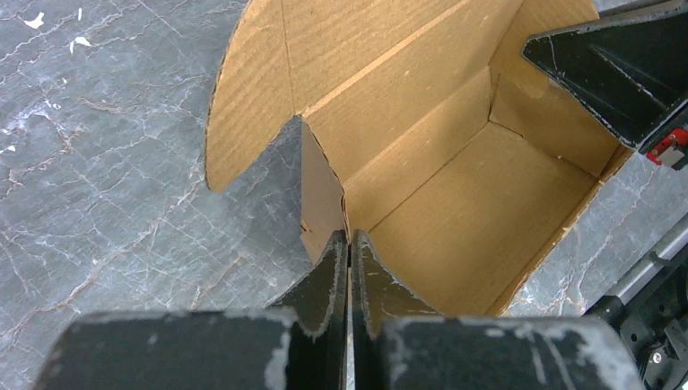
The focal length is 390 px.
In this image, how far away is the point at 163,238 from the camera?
22.5 cm

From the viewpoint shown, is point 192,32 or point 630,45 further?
point 192,32

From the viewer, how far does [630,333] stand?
294mm

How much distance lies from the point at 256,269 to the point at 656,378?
0.318 m

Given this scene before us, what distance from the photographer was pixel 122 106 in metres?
0.231

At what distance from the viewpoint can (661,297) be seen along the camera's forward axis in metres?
0.308

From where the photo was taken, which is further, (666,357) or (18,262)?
(666,357)

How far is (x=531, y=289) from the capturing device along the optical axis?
28.5 cm

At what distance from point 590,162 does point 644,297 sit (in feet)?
0.464

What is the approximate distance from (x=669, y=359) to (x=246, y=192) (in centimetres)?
35.0

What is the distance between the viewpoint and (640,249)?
321 mm

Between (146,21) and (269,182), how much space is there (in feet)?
0.415

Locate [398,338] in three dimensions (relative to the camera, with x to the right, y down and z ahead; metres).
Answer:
(0.005, 0.012, 0.032)

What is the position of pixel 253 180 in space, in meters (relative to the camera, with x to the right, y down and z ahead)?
(-0.056, -0.009, 0.244)

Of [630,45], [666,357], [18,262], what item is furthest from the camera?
[666,357]

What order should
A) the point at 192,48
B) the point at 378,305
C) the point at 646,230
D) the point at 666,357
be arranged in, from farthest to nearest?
the point at 646,230 > the point at 666,357 > the point at 192,48 > the point at 378,305

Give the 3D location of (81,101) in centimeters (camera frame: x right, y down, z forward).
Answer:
(-15.1, -5.4, 22.6)

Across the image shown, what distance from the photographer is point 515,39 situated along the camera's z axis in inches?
9.04

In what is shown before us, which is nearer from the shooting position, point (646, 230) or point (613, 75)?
point (613, 75)

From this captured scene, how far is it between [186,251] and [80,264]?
0.053 meters

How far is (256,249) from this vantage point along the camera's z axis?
0.238 m

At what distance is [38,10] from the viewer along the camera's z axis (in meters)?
0.228
